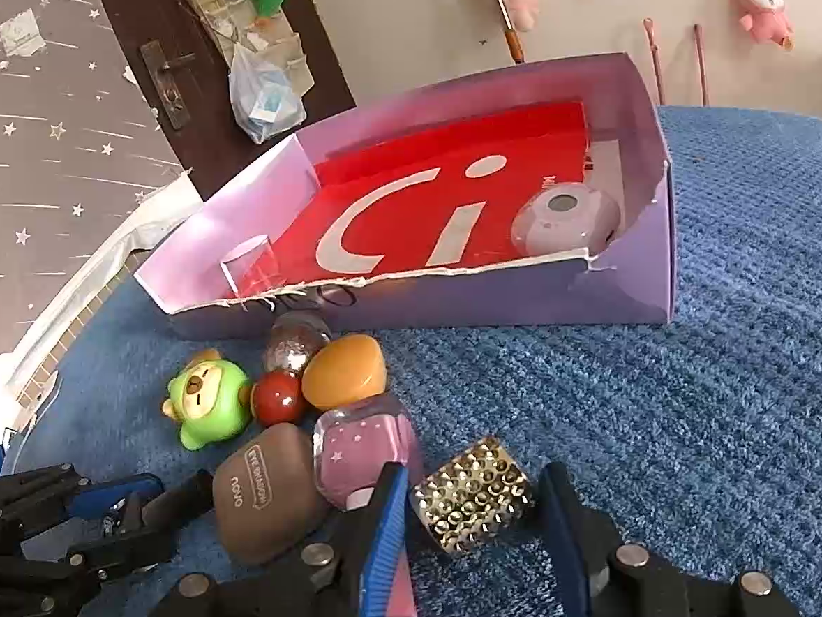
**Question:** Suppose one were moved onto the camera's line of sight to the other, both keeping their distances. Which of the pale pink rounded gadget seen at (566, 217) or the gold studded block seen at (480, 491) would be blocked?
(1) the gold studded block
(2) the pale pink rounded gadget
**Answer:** 2

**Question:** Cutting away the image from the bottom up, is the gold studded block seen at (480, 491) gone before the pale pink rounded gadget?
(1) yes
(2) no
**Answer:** 1

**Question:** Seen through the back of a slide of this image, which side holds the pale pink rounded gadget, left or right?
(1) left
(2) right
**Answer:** 1

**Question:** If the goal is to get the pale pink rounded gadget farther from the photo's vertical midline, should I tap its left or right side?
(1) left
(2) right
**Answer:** 1

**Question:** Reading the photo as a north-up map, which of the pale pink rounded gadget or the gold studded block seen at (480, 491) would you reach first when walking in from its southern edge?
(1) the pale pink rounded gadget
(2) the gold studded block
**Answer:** 2

